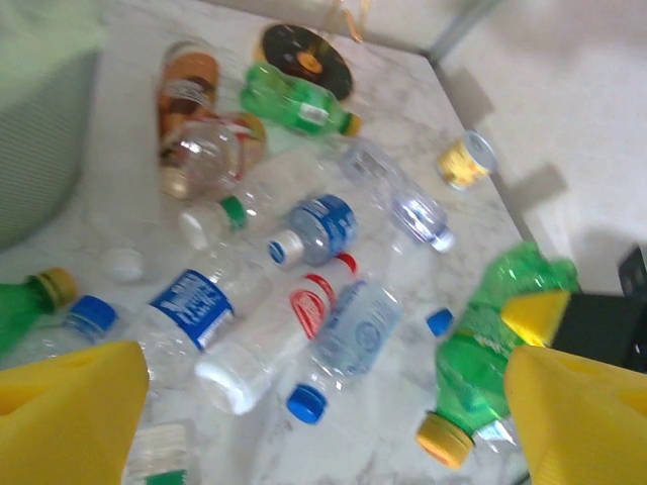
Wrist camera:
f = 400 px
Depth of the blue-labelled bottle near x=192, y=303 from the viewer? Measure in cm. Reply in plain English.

Depth: 29.8 centimetres.

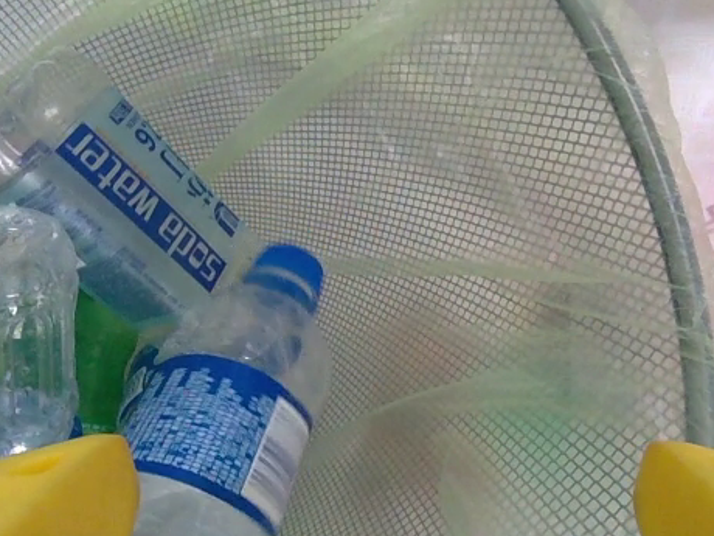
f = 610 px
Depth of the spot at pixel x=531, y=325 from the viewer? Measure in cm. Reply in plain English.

Depth: 18.3 centimetres.

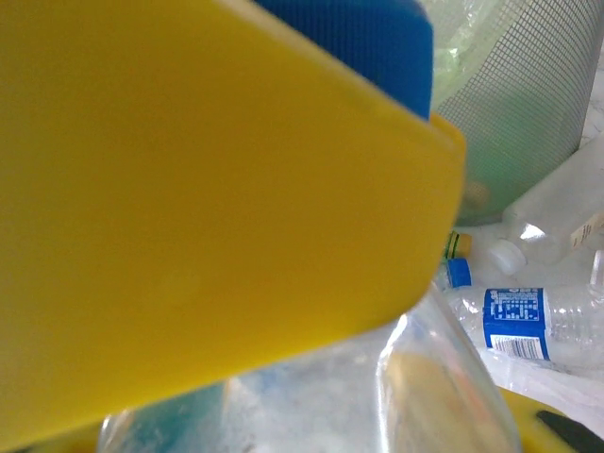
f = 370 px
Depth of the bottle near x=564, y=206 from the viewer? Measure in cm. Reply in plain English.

Depth: 32.5 centimetres.

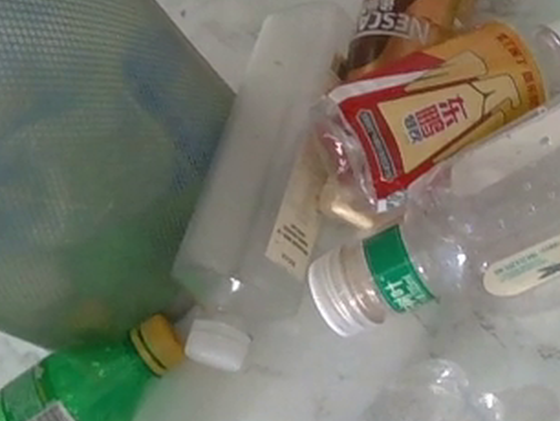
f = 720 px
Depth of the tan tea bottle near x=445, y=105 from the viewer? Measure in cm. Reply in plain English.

Depth: 30.8 centimetres.

